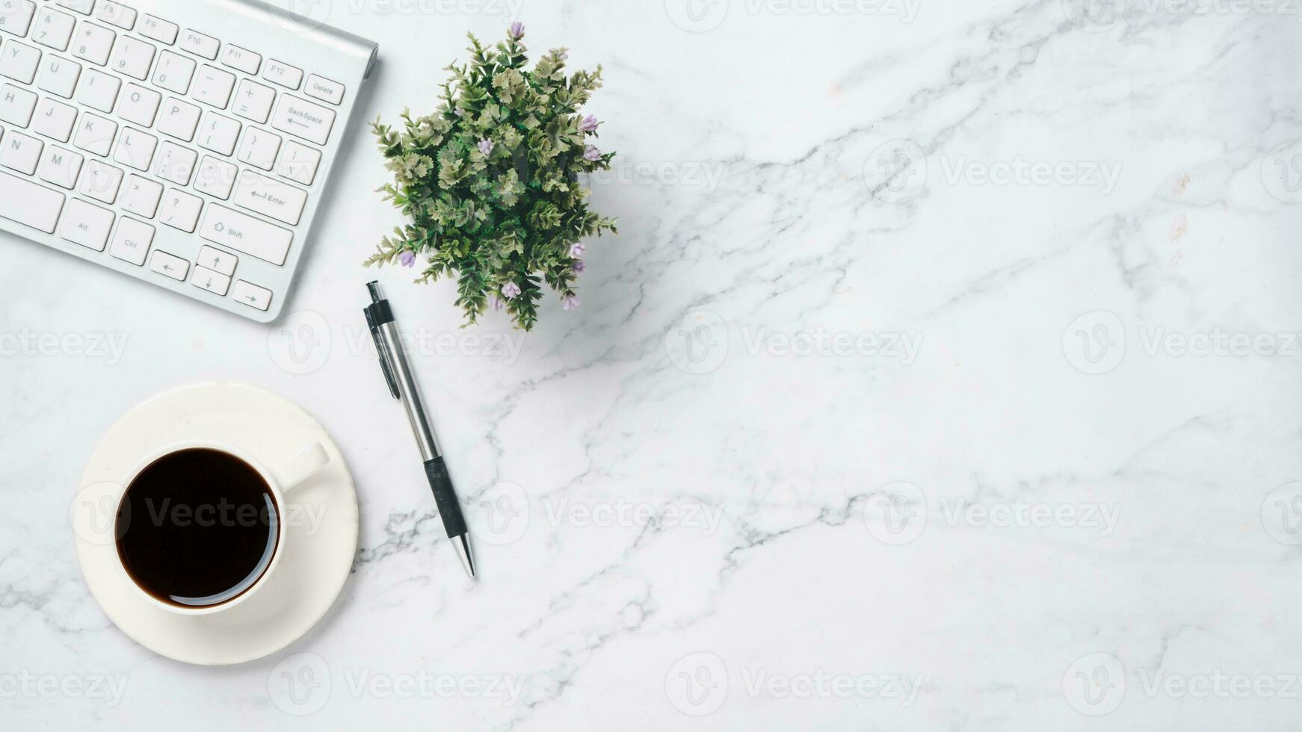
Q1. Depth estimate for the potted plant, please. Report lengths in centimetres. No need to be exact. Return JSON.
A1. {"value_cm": 47}

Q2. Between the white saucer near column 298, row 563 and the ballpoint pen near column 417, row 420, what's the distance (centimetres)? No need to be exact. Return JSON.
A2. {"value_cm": 8}

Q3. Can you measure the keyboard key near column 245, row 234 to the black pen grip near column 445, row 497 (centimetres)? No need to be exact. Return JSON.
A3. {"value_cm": 15}

